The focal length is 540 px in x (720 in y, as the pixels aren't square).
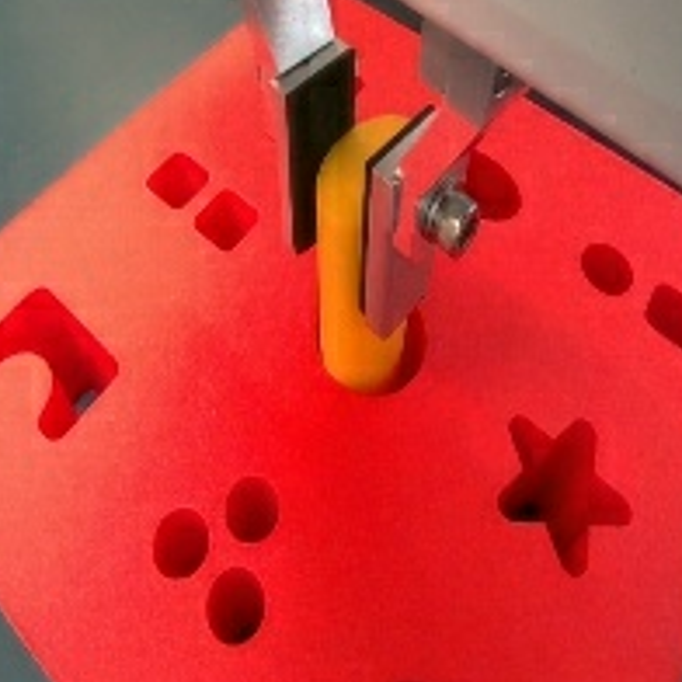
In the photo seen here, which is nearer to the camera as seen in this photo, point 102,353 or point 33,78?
point 102,353

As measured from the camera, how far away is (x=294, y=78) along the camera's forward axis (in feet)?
0.435

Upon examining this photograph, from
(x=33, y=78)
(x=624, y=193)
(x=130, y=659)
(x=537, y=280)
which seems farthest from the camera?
(x=33, y=78)

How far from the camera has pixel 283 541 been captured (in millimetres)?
145

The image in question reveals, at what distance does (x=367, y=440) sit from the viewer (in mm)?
159

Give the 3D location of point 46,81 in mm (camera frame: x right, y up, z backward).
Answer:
(-163, 108, -298)

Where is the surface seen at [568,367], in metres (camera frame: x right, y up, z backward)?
(0.072, -0.006, -0.174)

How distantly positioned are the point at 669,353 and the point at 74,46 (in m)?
0.321

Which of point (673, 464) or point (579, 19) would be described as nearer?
point (579, 19)

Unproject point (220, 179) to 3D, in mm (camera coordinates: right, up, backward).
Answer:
(-45, 45, -203)

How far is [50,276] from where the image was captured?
0.588 ft

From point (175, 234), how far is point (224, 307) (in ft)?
0.100

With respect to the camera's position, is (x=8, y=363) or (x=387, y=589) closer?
(x=387, y=589)

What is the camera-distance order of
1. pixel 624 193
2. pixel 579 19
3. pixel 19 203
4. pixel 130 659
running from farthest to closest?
pixel 19 203, pixel 624 193, pixel 130 659, pixel 579 19

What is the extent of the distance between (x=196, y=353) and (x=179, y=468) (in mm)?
30

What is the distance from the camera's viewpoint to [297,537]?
145 mm

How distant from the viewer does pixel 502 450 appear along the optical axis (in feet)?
0.524

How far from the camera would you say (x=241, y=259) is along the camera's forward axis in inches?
7.34

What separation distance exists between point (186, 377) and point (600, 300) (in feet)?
0.454

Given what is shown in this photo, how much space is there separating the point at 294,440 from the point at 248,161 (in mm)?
91

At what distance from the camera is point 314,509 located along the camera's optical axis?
149 mm

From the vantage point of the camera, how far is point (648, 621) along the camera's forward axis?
0.141m

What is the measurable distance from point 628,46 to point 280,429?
4.65 inches
